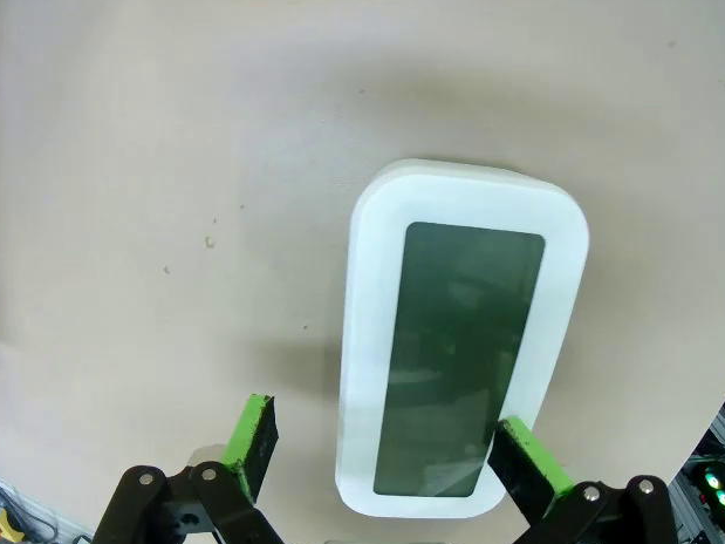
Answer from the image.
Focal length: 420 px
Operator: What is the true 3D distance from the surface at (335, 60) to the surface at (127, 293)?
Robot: 0.142 metres
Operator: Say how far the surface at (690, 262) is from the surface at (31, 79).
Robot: 0.332 metres
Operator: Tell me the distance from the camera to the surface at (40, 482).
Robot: 0.260 metres
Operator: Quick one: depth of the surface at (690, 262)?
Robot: 0.157 metres
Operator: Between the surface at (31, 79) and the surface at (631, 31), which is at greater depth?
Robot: The surface at (31, 79)
